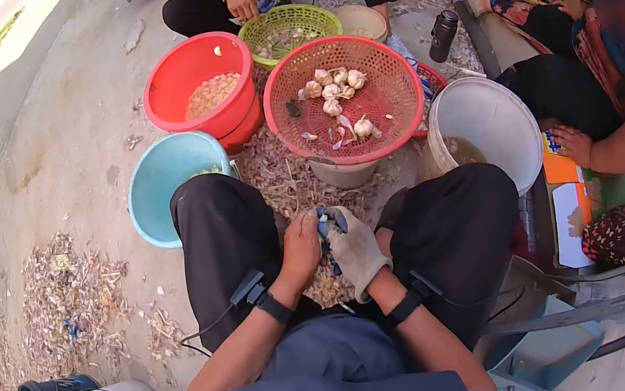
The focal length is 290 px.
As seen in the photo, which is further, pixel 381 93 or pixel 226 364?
pixel 381 93

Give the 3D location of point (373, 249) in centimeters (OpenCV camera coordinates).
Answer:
(9.3, 8.1, 43.0)

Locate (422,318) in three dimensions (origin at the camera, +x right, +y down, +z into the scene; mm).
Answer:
(162, 173, 370)

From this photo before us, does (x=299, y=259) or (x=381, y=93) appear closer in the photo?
(x=299, y=259)

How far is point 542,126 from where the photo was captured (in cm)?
61.8

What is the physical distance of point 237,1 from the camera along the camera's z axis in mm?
712

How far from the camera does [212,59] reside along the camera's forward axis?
2.891 feet

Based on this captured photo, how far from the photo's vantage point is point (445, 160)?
58.1cm

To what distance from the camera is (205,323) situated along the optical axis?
0.443m

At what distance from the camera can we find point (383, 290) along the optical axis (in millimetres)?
397

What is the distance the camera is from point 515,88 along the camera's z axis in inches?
24.65

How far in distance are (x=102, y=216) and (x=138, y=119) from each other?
18.01 inches

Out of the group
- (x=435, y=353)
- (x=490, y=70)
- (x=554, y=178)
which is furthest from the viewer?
(x=490, y=70)

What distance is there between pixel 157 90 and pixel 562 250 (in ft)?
4.049

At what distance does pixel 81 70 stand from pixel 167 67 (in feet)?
4.094

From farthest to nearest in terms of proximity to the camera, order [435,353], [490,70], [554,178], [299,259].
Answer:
[490,70] → [554,178] → [299,259] → [435,353]

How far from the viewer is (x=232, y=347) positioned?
0.360 metres

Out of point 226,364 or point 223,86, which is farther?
point 223,86

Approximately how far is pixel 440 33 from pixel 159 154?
3.431 feet

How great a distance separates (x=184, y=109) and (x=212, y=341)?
31.20 inches

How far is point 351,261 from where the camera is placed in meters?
0.423

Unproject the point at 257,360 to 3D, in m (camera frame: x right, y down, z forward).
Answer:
(-0.074, 0.234, 0.362)

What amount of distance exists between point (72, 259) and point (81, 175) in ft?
1.349
